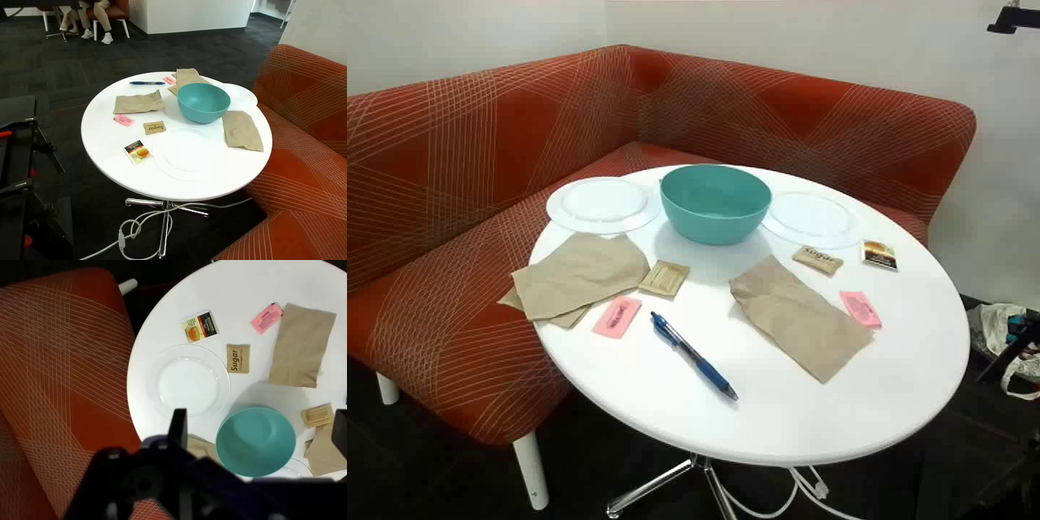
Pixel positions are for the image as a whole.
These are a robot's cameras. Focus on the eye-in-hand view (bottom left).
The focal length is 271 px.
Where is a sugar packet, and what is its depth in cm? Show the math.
Position in the image: (238, 359)
Edge pixels: (237, 373), (238, 344)
Span in the image = √((238 - 237)² + (373 - 344)²) = 29 px
True span ≈ 6.1 cm
Depth = focal length × true span / span in the image = 271 × 6.1 / 29 = 57.0 cm
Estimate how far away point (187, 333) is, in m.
0.559
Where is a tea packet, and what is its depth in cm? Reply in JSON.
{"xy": [200, 326], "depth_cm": 55.4}
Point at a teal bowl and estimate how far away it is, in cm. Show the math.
Position in the image: (256, 442)
Edge pixels: (220, 459), (290, 424)
Span in the image = √((290 - 220)² + (459 - 424)²) = 78 px
True span ≈ 17.0 cm
Depth = focal length × true span / span in the image = 271 × 17.0 / 78 = 59.1 cm
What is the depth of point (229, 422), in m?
0.609
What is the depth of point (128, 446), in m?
0.972
